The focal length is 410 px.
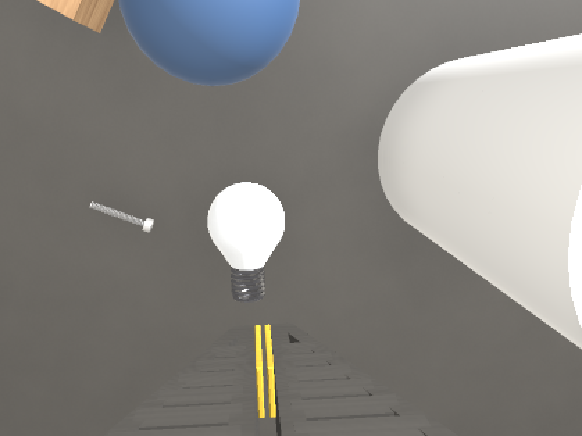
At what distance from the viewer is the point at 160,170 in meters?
0.167

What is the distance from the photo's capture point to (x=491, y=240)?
0.335 feet

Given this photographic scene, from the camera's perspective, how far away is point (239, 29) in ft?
0.360

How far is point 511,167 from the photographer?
0.092 m

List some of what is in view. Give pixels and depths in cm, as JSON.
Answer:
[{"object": "mug", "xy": [539, 172], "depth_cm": 8.4}, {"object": "bulb", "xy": [246, 235], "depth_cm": 14.8}, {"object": "bolt", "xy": [122, 215], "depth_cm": 16.7}]

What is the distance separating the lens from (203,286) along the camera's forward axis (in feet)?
0.601

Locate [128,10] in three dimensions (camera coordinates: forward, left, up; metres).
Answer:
(0.111, 0.046, 0.059)

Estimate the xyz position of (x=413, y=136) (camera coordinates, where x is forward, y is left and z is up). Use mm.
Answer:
(143, -41, 28)

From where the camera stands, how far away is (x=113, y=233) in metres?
0.172

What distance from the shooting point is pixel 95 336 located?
18.4 cm

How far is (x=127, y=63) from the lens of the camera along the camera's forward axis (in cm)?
15.4
